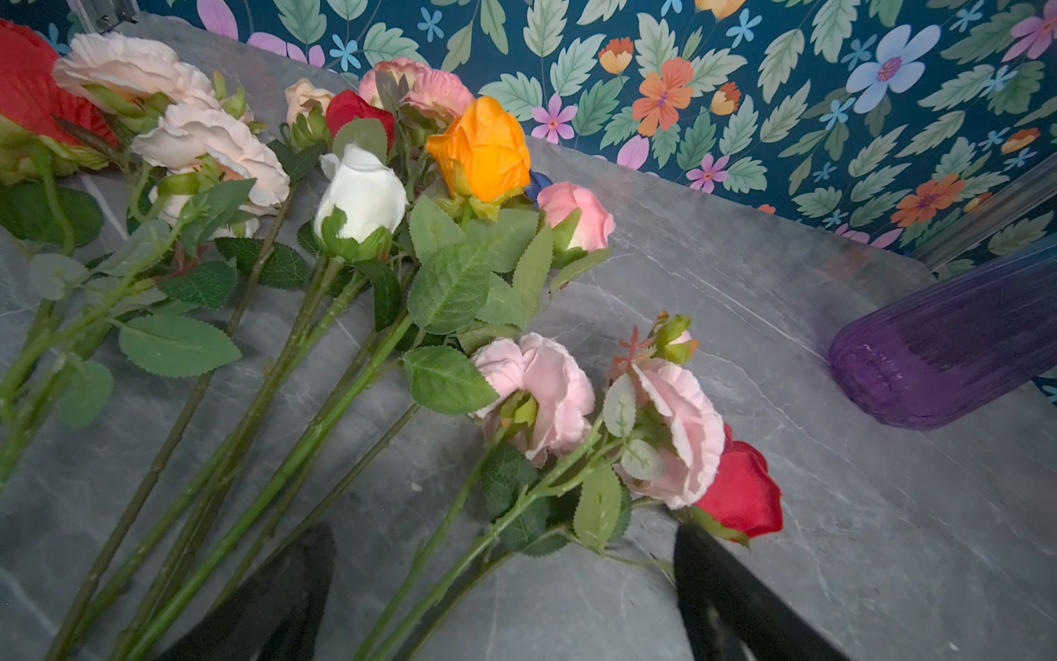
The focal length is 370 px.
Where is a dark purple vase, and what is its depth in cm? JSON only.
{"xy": [944, 350], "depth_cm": 32.6}
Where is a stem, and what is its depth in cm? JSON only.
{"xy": [141, 499], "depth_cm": 15.5}
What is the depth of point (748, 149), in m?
0.514
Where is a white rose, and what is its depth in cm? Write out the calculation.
Location: (365, 191)
Endpoints: (357, 240), (367, 151)
Size in the image = sqrt((367 - 357)^2 + (240 - 151)^2) = 90 px
Real size: about 4.8 cm
Distance = focal length * real size / size in the image = 370 * 4.8 / 90 = 19.7 cm
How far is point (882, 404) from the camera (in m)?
0.342
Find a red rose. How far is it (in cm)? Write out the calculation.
Location: (743, 497)
Endpoints: (734, 529), (761, 454)
Size in the image = sqrt((761 - 734)^2 + (529 - 454)^2) = 80 px
Real size: about 4.2 cm
Distance = focal length * real size / size in the image = 370 * 4.2 / 80 = 19.4 cm
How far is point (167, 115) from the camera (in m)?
0.205
